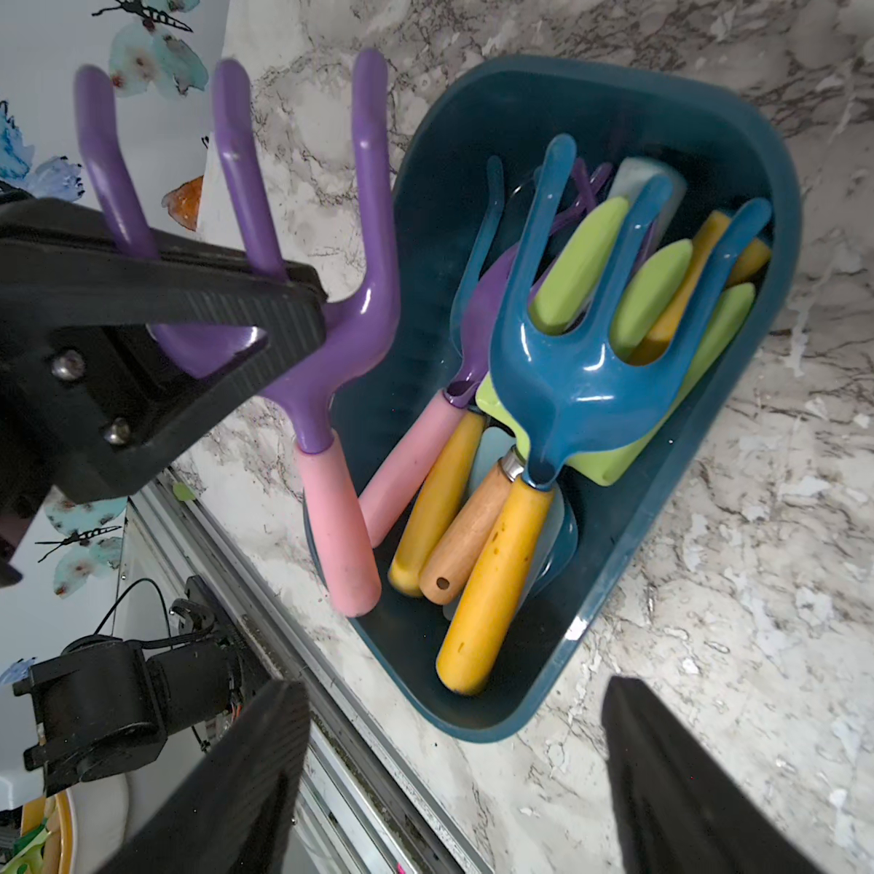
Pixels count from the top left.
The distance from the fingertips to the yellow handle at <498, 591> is 11.3 centimeters.
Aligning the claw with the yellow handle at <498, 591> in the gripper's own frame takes 1.9 centimeters right and 5.9 centimeters down.
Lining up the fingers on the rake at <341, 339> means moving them 3.1 centimeters left and 5.2 centimeters up.
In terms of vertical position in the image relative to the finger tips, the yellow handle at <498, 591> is further up.
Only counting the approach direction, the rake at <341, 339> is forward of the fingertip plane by 6.0 centimeters.
